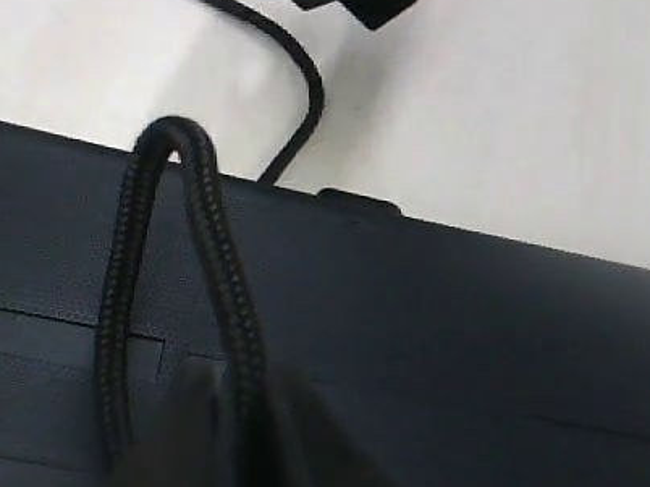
**Question:** Is it the case that pixel (560,327) lies farther from the camera than pixel (324,60)? Reply YES or NO.
**Answer:** NO

**Question:** How far is pixel (422,393) from me, looking through this camera, in centimeters?
**Answer:** 23.3

**Question:** How long would a straight line from the case at (500,334) to pixel (510,434) be, in centimeters?
**Answer:** 3.1

**Question:** In terms of depth, which comes first from the camera: pixel (202,393) or the case at (500,334)?
**Answer:** pixel (202,393)

**Question:** Does the camera see pixel (301,83) from a shorter distance than pixel (510,434)? Reply YES or NO.
**Answer:** NO

**Question:** Report the depth value at pixel (306,44). (in centimeters)
**Answer:** 37.2

**Question:** How much distance lies between pixel (422,393) and pixel (324,60), point to point, in centimeters?
**Answer:** 18.9

